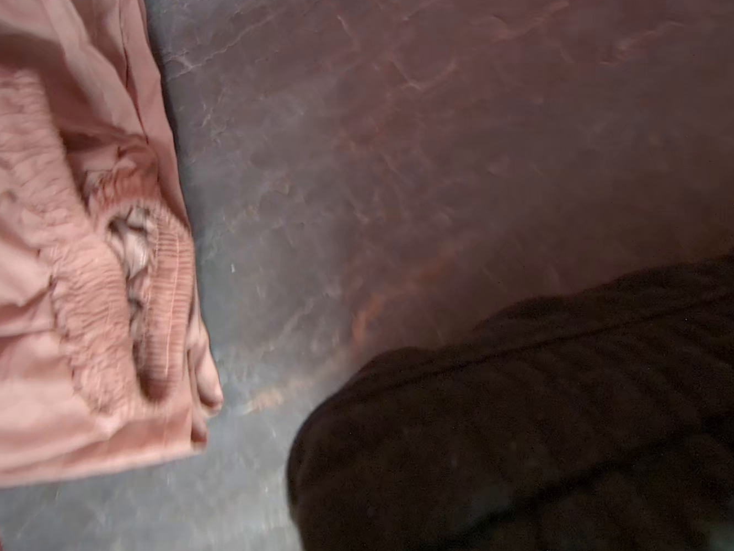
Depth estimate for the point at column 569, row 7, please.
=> 22.2 cm
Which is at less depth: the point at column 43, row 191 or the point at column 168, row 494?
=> the point at column 43, row 191
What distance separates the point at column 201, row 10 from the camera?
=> 23.4 cm
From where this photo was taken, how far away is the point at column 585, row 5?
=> 22.2 cm
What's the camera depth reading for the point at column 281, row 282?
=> 24.5 cm
